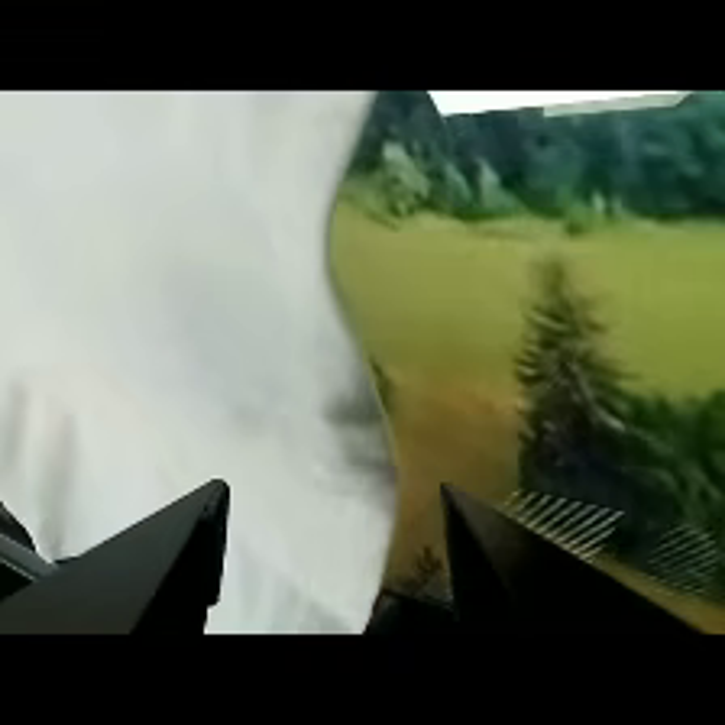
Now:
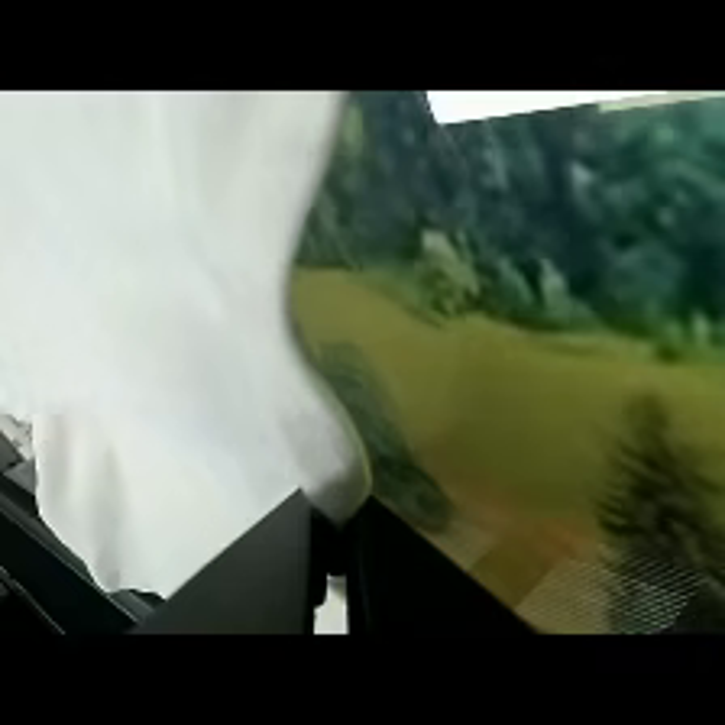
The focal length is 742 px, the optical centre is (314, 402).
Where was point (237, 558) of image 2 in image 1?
on the gripper
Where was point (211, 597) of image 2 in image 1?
on the gripper
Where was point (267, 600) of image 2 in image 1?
on the gripper
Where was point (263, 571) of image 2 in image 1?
on the gripper
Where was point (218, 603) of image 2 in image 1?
on the gripper
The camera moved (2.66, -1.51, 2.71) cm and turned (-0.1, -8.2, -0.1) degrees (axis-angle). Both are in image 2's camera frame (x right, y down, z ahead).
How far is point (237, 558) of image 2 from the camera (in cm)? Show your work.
In image 1: it moves with the camera, so can't triangulate
Depth ≈ 12.2 cm
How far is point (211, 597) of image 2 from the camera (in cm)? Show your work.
In image 1: it moves with the camera, so can't triangulate
Depth ≈ 10.9 cm
